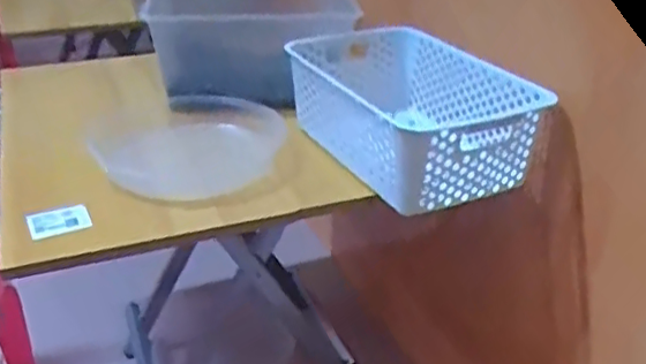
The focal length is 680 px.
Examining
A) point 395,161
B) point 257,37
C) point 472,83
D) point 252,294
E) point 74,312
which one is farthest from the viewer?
point 74,312

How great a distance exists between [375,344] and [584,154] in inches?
20.82

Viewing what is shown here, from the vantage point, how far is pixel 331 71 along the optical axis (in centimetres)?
92.4

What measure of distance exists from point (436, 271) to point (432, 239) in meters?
0.055

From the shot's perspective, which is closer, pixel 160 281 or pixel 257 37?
pixel 257 37

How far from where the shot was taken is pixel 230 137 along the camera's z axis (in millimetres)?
965

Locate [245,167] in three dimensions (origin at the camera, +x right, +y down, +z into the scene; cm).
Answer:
(-11.7, -2.2, 102.9)

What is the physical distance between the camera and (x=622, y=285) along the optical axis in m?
0.753

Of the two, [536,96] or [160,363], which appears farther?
[160,363]

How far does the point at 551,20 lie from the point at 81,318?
963 mm

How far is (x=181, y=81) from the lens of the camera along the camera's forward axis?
0.892 m

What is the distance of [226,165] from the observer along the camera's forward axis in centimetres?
100.1

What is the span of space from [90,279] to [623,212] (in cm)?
84.7

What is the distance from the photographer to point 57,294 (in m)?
1.182

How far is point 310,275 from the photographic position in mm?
1442

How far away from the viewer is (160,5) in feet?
2.925

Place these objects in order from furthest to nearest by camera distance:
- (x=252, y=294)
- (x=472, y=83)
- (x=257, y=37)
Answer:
(x=252, y=294), (x=257, y=37), (x=472, y=83)

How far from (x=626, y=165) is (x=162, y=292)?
79.5cm

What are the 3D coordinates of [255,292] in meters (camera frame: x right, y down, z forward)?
(-0.104, 0.170, 1.052)

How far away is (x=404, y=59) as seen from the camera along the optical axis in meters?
0.914

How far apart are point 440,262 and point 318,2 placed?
48.5 cm

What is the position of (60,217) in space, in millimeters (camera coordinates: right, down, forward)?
(-269, 36, 702)

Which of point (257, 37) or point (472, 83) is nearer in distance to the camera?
point (472, 83)
